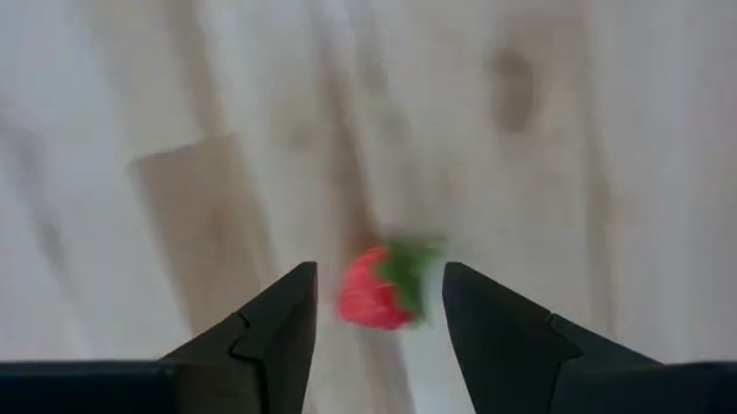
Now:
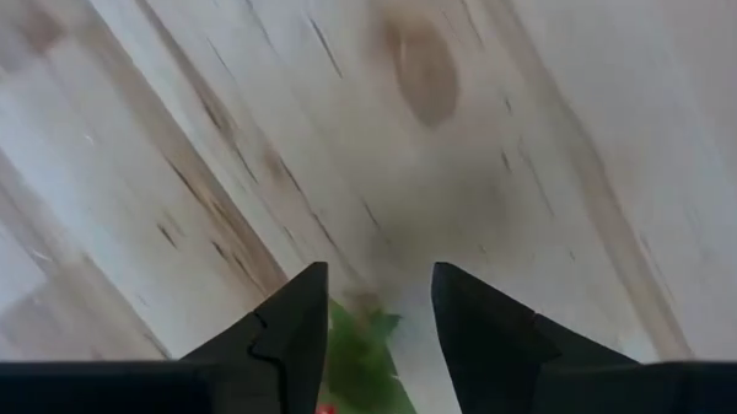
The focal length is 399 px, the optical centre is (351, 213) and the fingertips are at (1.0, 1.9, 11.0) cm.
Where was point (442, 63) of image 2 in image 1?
[530, 95]
